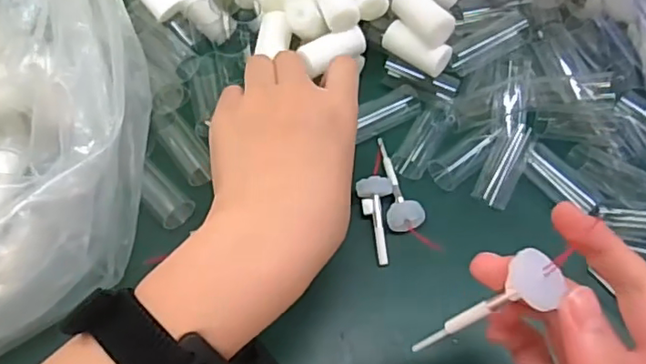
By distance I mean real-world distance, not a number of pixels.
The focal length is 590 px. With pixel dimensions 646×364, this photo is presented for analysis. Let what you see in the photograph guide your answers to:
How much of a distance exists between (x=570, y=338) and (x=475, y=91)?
214 mm

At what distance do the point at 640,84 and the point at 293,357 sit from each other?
276 mm

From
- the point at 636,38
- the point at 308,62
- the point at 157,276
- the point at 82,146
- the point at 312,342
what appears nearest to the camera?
the point at 157,276

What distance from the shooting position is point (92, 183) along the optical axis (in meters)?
0.29

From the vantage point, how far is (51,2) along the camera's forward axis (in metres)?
0.29

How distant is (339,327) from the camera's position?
1.036ft

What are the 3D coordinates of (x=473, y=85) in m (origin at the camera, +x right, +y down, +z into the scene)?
(0.096, -0.061, 0.374)

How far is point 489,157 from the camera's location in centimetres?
34.5

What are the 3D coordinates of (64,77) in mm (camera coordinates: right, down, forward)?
(-121, -49, 274)

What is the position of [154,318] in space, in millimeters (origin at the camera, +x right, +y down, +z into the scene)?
(-64, 52, 221)

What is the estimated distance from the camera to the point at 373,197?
33.9cm

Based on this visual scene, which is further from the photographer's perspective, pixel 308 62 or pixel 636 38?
pixel 636 38

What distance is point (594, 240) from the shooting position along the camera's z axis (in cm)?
21.6

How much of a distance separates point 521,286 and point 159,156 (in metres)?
0.23

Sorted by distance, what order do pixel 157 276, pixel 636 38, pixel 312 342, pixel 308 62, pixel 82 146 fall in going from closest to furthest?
pixel 157 276, pixel 82 146, pixel 312 342, pixel 308 62, pixel 636 38

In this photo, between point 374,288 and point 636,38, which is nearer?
point 374,288

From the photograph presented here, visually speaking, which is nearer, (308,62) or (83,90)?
(83,90)

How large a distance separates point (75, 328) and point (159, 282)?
3.5 cm

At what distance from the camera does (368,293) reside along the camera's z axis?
1.063 feet

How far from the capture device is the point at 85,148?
10.66 inches

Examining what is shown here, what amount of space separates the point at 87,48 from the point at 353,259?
17.7 centimetres

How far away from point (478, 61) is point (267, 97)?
159mm

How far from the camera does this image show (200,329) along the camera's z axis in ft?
0.73
